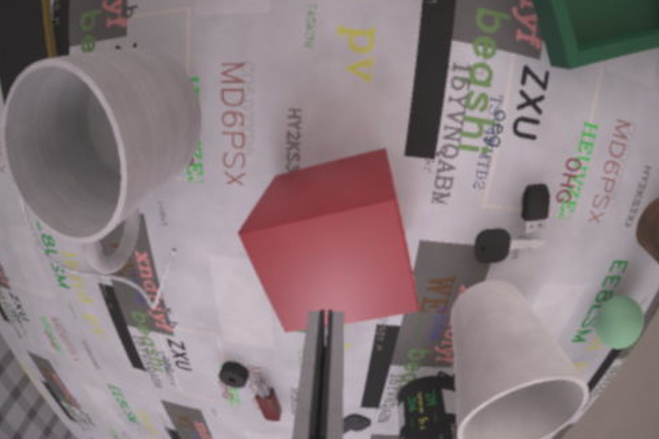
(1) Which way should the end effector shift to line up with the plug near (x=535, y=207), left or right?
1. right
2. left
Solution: 1. right
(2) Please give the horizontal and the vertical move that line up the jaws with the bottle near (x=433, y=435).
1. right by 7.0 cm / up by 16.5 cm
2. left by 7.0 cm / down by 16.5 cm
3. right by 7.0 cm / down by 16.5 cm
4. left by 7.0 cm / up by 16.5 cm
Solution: 3. right by 7.0 cm / down by 16.5 cm
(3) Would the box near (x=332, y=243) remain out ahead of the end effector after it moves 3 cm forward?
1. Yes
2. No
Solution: 1. Yes
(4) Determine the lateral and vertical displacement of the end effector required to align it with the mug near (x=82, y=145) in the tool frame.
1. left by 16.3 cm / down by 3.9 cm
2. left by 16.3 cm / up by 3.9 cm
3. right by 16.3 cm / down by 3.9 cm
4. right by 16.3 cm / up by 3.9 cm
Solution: 2. left by 16.3 cm / up by 3.9 cm
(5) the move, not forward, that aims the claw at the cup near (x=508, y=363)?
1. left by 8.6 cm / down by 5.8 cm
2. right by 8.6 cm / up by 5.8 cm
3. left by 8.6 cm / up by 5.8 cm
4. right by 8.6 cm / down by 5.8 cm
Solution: 4. right by 8.6 cm / down by 5.8 cm
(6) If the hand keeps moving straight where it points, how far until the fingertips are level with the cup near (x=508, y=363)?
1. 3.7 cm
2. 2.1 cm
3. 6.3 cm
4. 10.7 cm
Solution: 1. 3.7 cm
